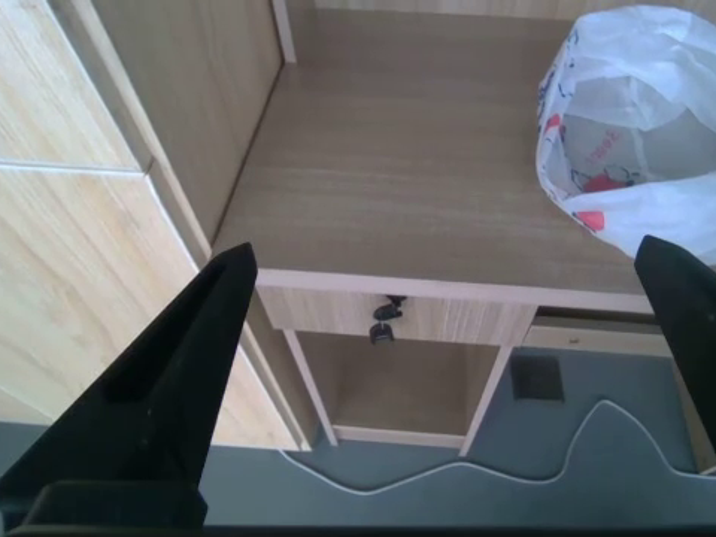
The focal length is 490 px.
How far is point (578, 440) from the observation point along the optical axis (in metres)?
1.025

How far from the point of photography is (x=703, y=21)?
511mm

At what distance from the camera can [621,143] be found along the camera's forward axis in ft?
1.755

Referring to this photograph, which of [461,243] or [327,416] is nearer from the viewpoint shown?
[461,243]

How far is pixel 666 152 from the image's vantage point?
1.721 feet

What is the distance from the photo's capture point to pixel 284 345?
0.731 m

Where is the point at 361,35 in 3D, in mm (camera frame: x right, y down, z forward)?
(5, -320, 687)

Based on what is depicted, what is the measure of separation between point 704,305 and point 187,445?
0.105 m

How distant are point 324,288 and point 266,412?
1.382 ft

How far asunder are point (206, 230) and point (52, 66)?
0.184 m

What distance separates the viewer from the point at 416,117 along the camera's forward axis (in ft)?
1.908

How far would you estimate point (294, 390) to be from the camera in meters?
0.821

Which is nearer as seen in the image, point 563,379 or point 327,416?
point 327,416

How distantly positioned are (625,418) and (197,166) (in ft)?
3.392

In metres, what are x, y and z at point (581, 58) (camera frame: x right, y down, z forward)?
(0.244, -0.230, 0.529)

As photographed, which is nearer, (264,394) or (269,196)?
(269,196)

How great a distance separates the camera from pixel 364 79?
62.7cm
